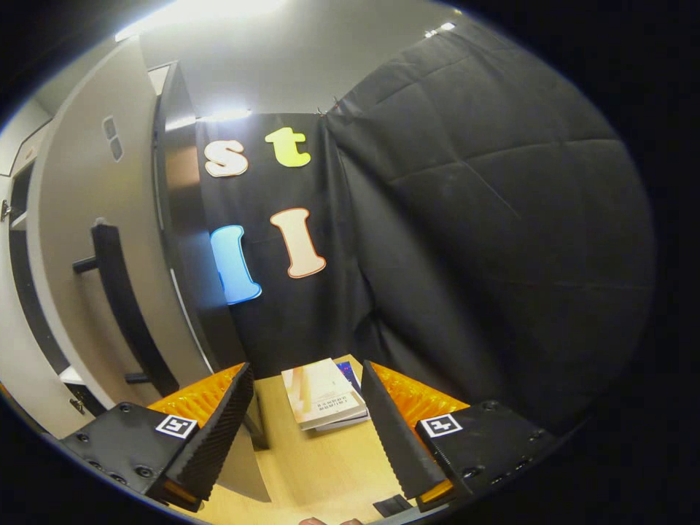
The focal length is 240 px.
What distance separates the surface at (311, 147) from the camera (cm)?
The depth is 100 centimetres.
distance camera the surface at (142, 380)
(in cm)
Estimated at 9 centimetres.
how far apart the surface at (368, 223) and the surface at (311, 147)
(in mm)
Around 529 millimetres, point to point.
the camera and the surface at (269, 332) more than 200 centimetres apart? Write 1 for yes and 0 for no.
0
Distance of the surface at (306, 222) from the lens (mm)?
941 millimetres, roughly.
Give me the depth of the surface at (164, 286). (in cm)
Its depth is about 23 centimetres.
